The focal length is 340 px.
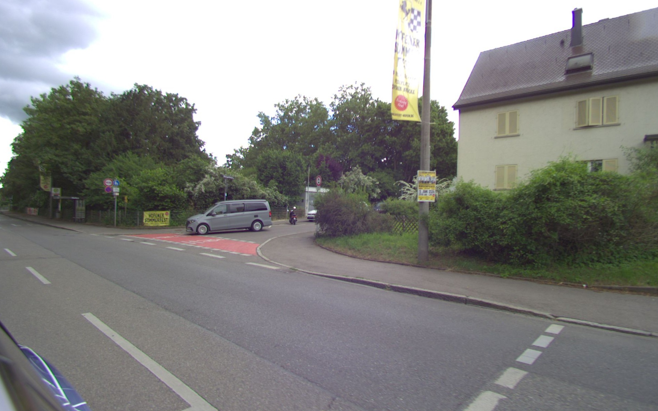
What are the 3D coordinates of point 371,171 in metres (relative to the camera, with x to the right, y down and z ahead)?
(6.04, -4.64, 49.16)

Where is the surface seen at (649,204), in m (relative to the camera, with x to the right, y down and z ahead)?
(6.79, -0.02, 7.41)

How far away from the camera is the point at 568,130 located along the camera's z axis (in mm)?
17271

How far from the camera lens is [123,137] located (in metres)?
35.0

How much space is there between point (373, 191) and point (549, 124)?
2384 centimetres

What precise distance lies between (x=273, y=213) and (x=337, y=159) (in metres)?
29.5

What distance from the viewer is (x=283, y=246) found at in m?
15.3

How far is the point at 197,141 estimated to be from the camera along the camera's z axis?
4079 centimetres

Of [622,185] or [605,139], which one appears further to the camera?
[605,139]

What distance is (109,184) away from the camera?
83.2 feet

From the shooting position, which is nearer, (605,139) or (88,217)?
(605,139)

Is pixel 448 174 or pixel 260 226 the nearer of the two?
pixel 260 226

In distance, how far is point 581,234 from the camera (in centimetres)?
792

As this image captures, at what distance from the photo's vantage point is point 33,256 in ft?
38.3

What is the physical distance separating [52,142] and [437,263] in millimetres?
38329

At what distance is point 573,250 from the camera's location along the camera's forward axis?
8.20m

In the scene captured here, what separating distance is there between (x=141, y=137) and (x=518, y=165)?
104ft

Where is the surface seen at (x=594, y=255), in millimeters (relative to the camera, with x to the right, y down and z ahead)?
(5842, 1074, 7659)

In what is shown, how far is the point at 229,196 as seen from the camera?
2595 centimetres

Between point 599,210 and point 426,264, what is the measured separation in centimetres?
402

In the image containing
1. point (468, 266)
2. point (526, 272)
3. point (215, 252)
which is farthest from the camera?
point (215, 252)

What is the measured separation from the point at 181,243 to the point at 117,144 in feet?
71.7

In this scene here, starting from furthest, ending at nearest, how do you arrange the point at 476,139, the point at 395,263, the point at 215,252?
the point at 476,139 > the point at 215,252 > the point at 395,263
